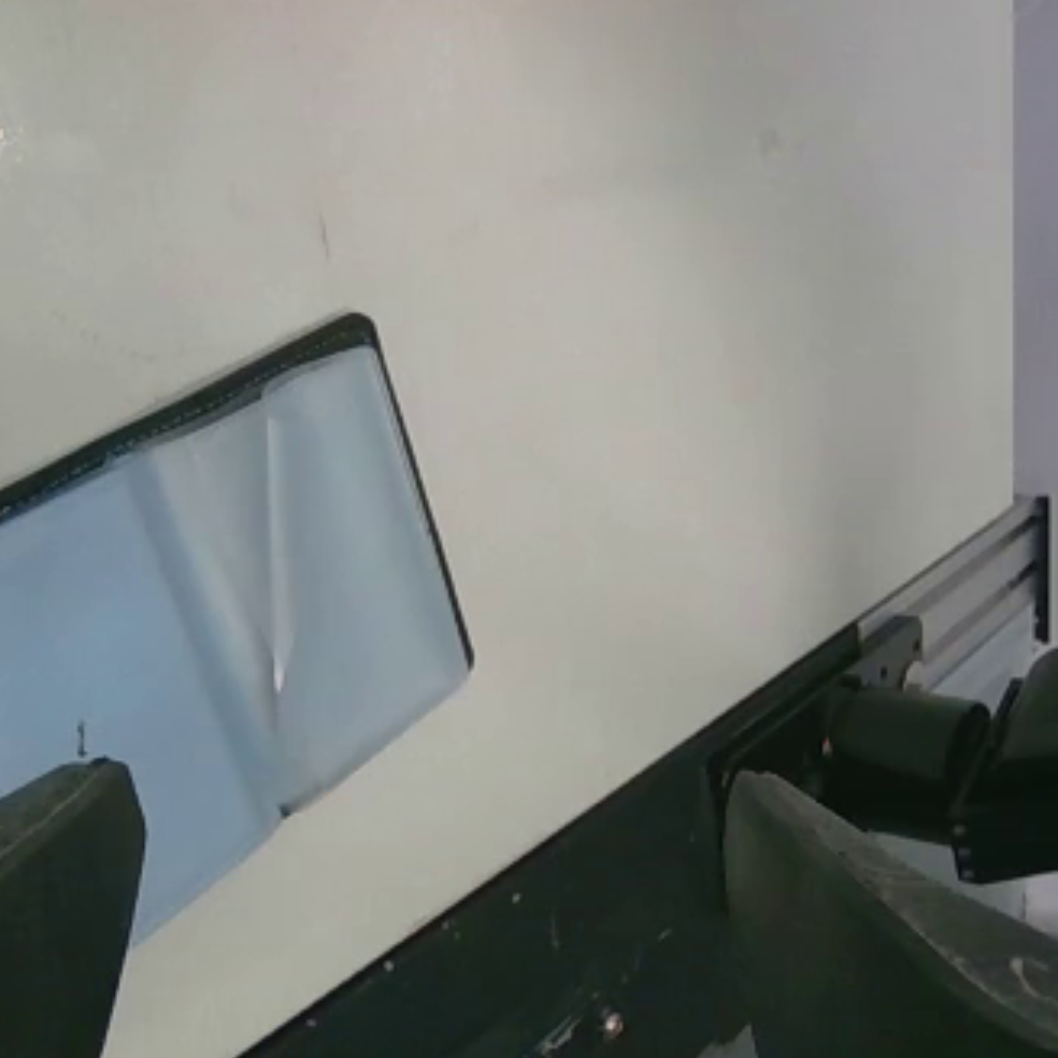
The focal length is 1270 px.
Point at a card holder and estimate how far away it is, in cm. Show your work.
Position in the image: (208, 601)
Endpoints: (27, 480), (227, 870)
Apparent size = sqrt((227 - 27)^2 + (870 - 480)^2) = 438 px
Real size: about 9.9 cm
Distance from the camera = focal length * real size / apparent size = 1270 * 9.9 / 438 = 28.7 cm
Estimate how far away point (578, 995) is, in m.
0.428
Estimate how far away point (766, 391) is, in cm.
48.4
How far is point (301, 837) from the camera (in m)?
0.322
